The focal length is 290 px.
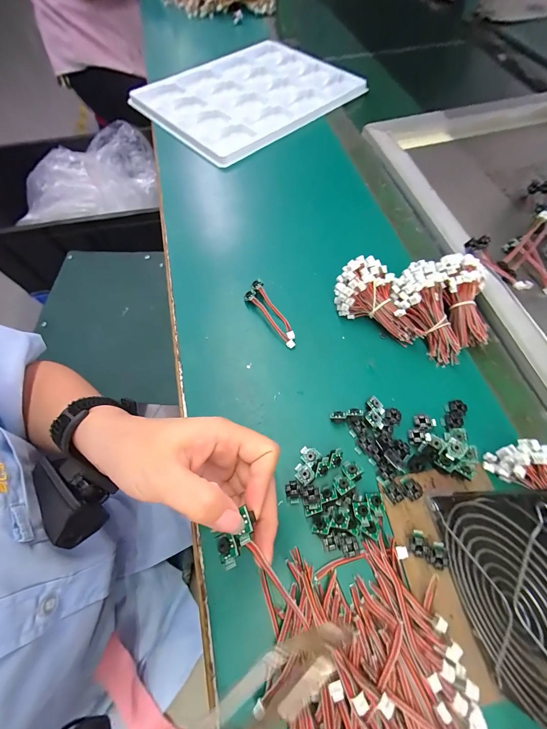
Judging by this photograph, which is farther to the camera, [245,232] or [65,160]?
[65,160]

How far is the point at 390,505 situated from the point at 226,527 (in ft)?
0.507

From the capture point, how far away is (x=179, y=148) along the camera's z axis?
494 millimetres

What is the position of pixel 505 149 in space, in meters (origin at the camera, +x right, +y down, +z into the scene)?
(0.386, -0.358, 0.475)

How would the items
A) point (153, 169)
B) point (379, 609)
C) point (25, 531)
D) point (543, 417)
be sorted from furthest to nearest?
point (153, 169)
point (543, 417)
point (379, 609)
point (25, 531)

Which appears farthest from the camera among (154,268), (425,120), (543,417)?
(154,268)

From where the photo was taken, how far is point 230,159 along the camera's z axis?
456 millimetres

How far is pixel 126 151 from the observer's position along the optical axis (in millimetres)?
800

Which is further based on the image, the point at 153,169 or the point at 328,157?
the point at 153,169

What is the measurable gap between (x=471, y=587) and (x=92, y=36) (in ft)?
4.787

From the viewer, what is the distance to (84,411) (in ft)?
0.663

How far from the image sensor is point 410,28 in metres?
0.871

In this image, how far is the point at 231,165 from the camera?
0.461 meters

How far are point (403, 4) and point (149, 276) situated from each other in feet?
3.766

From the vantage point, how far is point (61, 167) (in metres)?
0.805

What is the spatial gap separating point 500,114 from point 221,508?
0.776 meters

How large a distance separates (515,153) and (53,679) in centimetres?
83.0

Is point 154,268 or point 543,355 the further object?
point 154,268

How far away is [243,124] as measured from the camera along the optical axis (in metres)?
0.508

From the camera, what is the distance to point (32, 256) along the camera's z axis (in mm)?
767

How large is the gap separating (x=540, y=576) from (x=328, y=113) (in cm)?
70.4

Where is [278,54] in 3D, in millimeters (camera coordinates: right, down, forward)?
(11, -697, 642)

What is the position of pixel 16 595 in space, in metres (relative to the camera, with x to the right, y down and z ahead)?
(-0.156, 0.140, 0.172)
